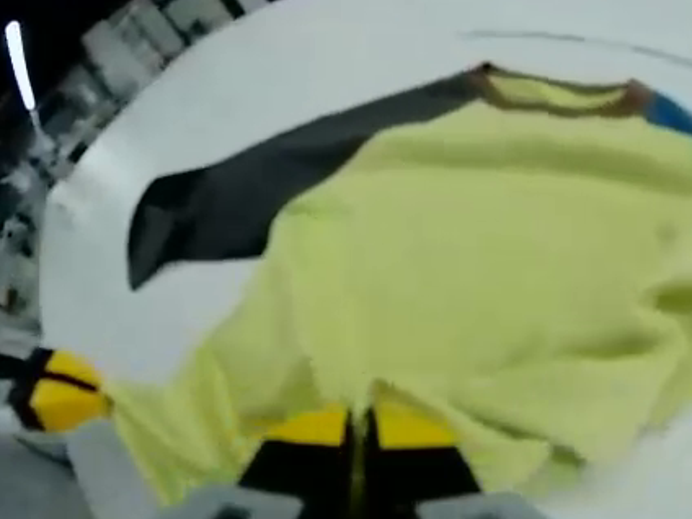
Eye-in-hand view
(1) Say the depth of point (405, 265).
Solution: 16.9 centimeters
(2) Say the depth of point (320, 142).
Solution: 26.6 centimeters
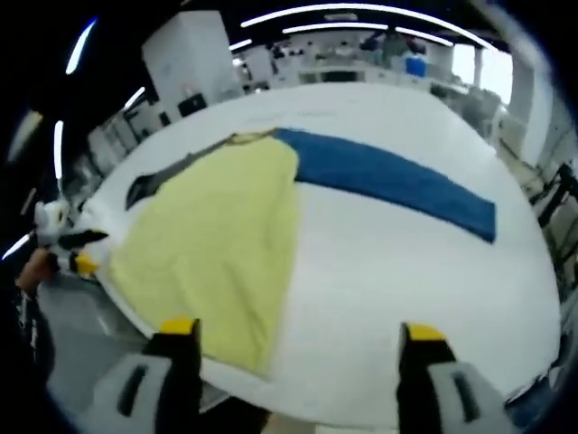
(3) Say the depth of point (388, 137).
Solution: 30.5 centimeters
(4) Say the depth of point (203, 86).
Solution: 182.0 centimeters
